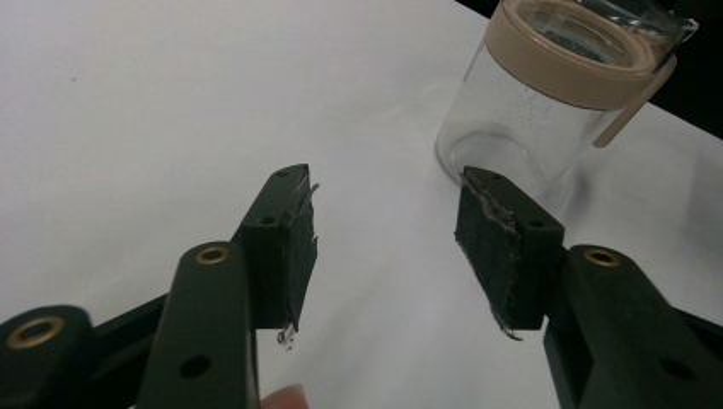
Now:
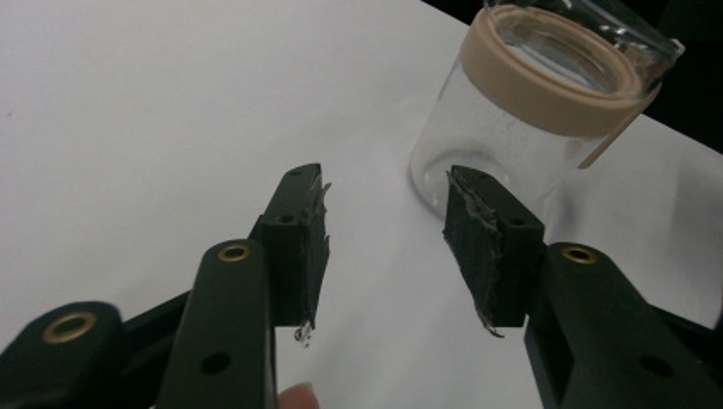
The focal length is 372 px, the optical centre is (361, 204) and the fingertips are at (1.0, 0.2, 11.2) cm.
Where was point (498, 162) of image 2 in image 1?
[518, 141]
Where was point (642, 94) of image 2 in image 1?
[655, 68]
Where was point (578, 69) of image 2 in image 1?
[595, 48]
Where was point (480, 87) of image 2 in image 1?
[504, 65]
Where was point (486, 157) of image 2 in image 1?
[507, 137]
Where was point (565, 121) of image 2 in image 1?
[583, 94]
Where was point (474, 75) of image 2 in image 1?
[499, 54]
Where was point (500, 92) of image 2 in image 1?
[523, 68]
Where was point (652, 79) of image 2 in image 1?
[664, 54]
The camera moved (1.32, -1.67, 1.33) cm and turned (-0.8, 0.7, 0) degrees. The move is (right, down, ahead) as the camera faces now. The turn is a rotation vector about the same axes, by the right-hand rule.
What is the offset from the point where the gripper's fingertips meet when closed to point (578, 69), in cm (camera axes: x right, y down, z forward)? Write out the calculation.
Same point in image 1: (595, 48)
Lens distortion: small
With the camera's turn undone = (595, 48) rotated by (0.8, -0.7, 0) degrees = (590, 43)
Shift in y = 43 - 69 = -26 px
Pixels from centre = 43 - 204 = -161 px
Depth = (focal length * move down - pixels from centre * move ahead) / shift = (372 * (-1.67) - (-161) * 1.33) / (-26) = (-621.24 - (-214.13)) / (-26) = -407.11 / (-26) = 15.7 cm
Right of the camera ≈ 9.3 cm
Down from the camera ≈ -5.8 cm
Offset = (right, down, depth) - fingertips = (9.3, -5.8, 15.7) - (1.0, 0.2, 11.2) = (8.3, -6.0, 4.5) cm
Is that point where the fingertips would close? no
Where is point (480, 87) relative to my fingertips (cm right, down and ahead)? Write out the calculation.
Same point in image 1: (504, 65)
Lens distortion: small
With the camera's turn undone = (504, 65) rotated by (0.8, -0.7, 0) degrees = (500, 60)
Shift in y = 60 - 87 = -27 px
Pixels from centre = 60 - 204 = -144 px
Depth = (focal length * move down - pixels from centre * move ahead) / shift = (372 * (-1.67) - (-144) * 1.33) / (-27) = (-621.24 - (-191.52)) / (-27) = -429.72 / (-27) = 15.9 cm
Right of the camera = (x - centre x) * depth / focal length = (480 - 361) * 15.9 / 372 = 5.1 cm
Down from the camera = (y - centre y) * depth / focal length = (87 - 204) * 15.9 / 372 = -5.0 cm
Offset = (right, down, depth) - fingertips = (5.1, -5.0, 15.9) - (1.0, 0.2, 11.2) = (4.1, -5.2, 4.7) cm
Is that point where the fingertips would close? no
